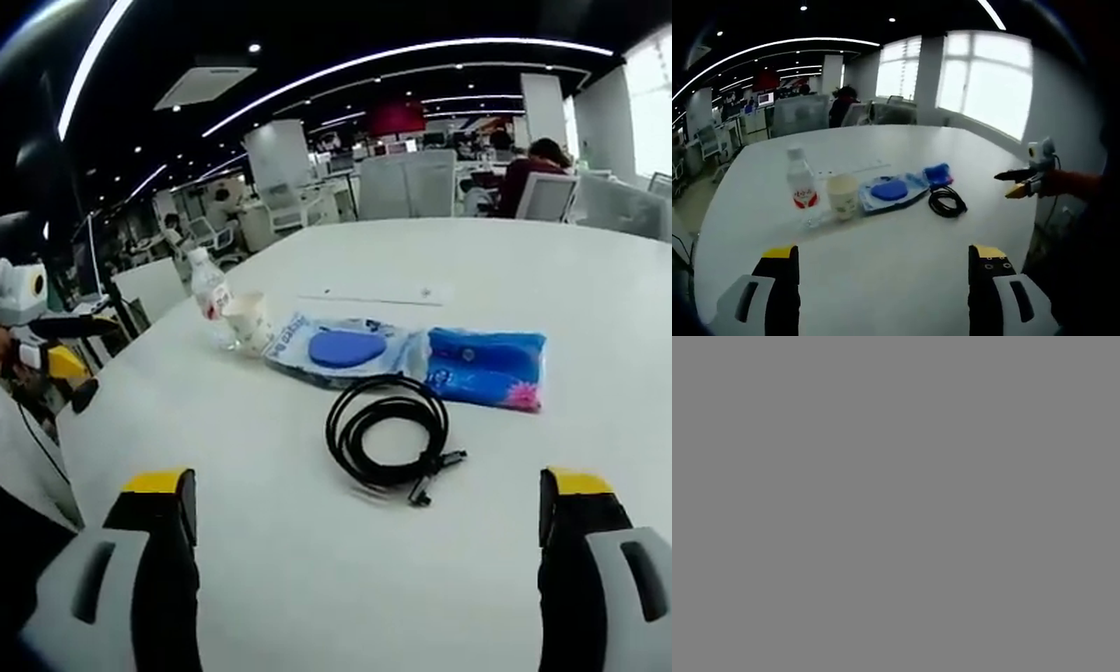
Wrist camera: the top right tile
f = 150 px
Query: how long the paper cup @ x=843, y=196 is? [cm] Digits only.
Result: 10.4
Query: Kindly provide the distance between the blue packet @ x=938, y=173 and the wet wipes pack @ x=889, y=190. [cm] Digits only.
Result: 19.7
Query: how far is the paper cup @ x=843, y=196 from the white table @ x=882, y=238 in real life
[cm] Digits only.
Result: 11.8
